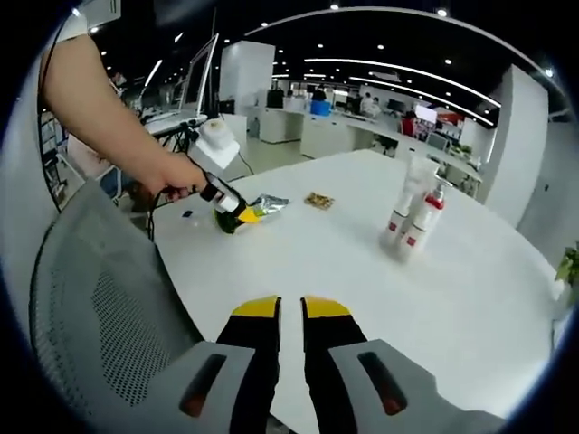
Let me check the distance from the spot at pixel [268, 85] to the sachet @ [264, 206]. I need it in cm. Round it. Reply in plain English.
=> The distance is about 467 centimetres.
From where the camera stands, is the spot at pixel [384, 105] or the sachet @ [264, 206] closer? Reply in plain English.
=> The sachet @ [264, 206].
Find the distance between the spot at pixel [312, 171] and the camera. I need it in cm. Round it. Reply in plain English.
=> The spot at pixel [312, 171] sits about 64 centimetres away.
